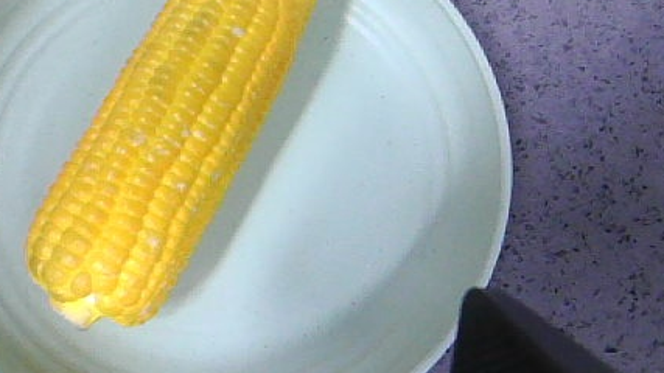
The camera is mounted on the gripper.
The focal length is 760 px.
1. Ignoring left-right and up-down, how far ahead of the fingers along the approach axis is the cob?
The along-axis distance from the fingertips to the cob works out to 9.3 centimeters.
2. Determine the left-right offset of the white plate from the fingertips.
The left/right gap between the gripper fingers and the white plate measures 3.0 centimeters to the right.
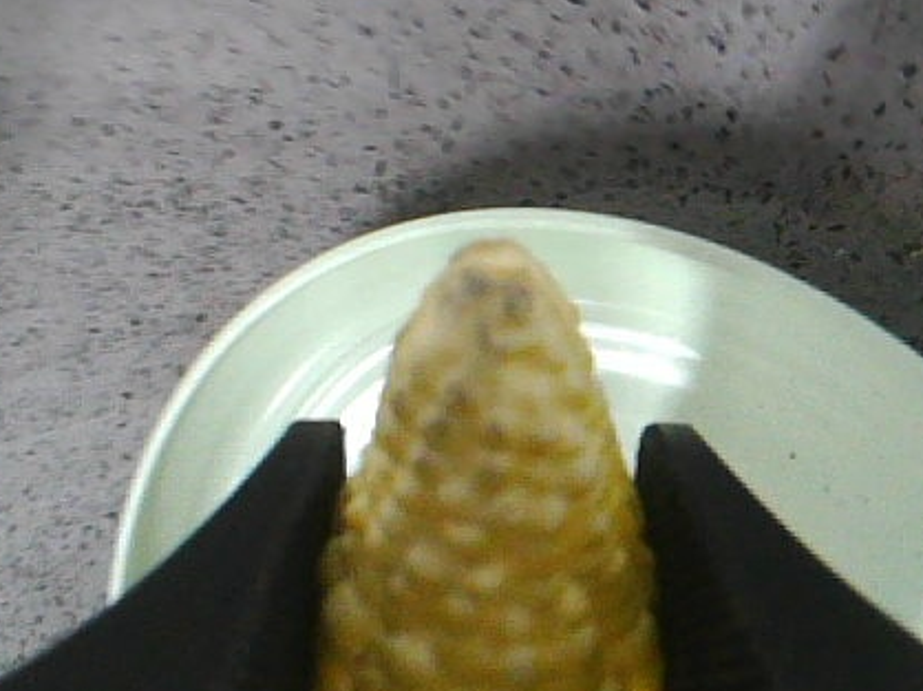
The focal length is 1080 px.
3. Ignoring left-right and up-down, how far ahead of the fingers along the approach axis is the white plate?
The along-axis distance from the fingertips to the white plate works out to 3.2 centimeters.
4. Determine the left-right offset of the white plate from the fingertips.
The left/right gap between the gripper fingers and the white plate measures 5.8 centimeters to the right.
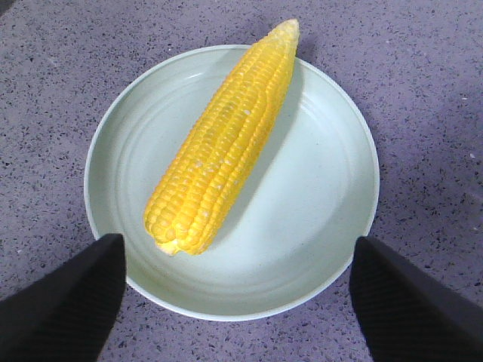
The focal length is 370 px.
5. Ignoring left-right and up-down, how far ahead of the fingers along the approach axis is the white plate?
The along-axis distance from the fingertips to the white plate works out to 11.4 centimeters.
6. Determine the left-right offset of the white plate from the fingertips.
The left/right gap between the gripper fingers and the white plate measures 3.0 centimeters to the right.
